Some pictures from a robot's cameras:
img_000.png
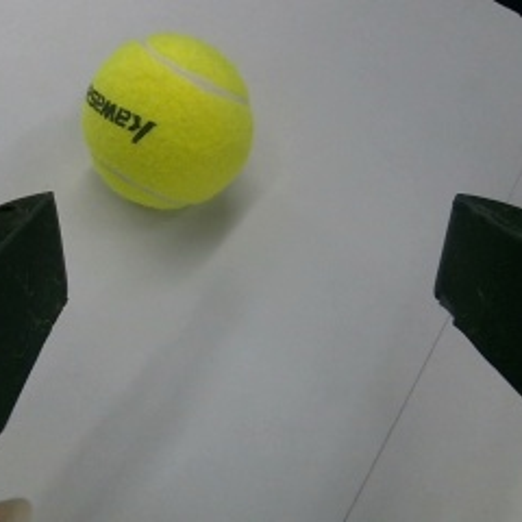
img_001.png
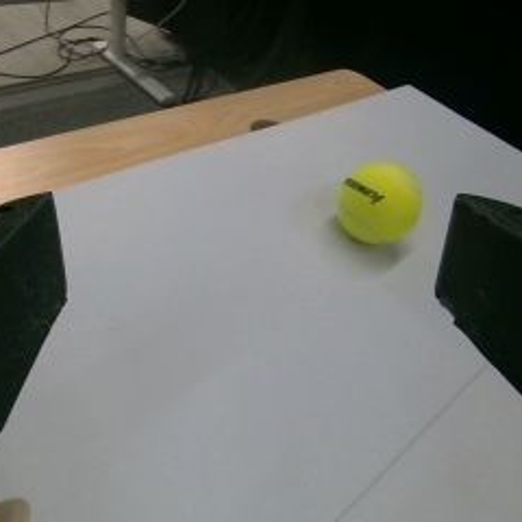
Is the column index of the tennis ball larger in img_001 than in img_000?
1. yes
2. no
1. yes

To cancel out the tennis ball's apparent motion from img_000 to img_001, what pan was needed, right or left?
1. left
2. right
2. right

